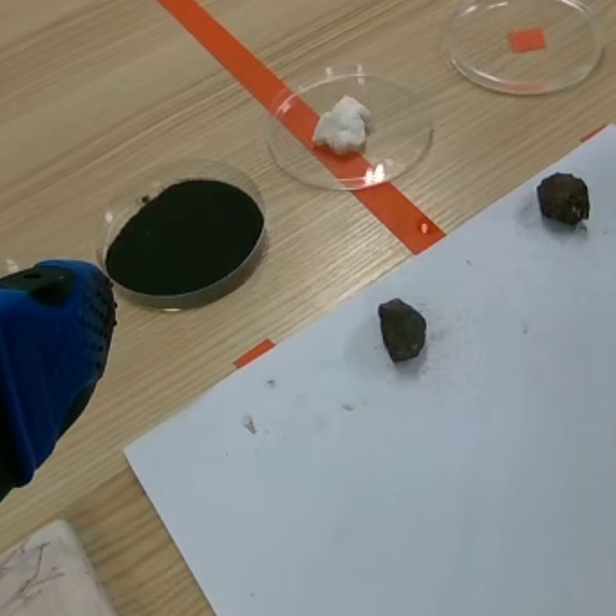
[INFO] the dark rock near x=403, y=324 depth (from camera): 31 centimetres
[INFO] the white paper near x=499, y=522 depth (from camera): 28 centimetres
[INFO] the dark rock near x=403, y=324 width across: 2 centimetres
